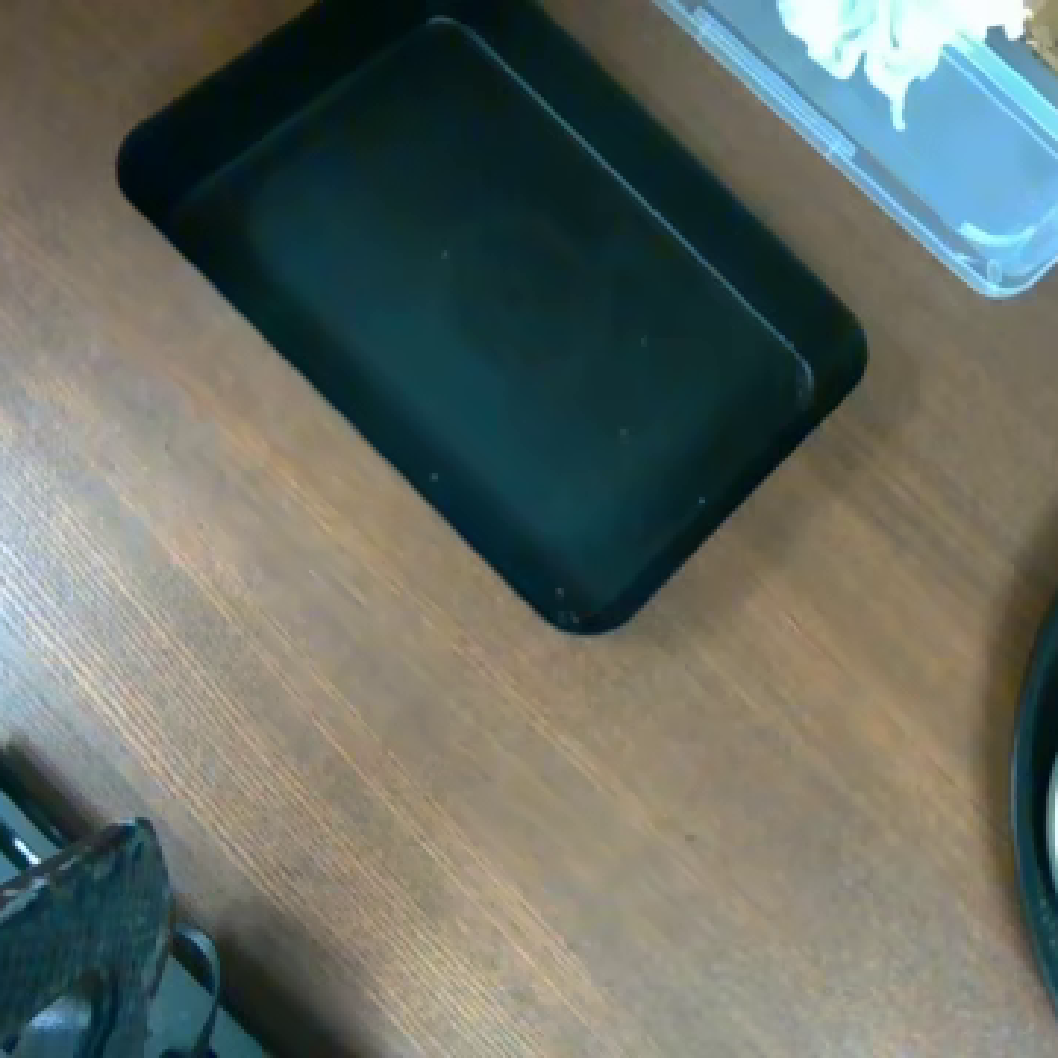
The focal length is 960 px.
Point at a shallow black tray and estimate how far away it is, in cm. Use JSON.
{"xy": [492, 324], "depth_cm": 41.6}
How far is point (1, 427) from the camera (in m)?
0.370
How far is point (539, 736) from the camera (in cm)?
38.6
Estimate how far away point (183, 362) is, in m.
0.388
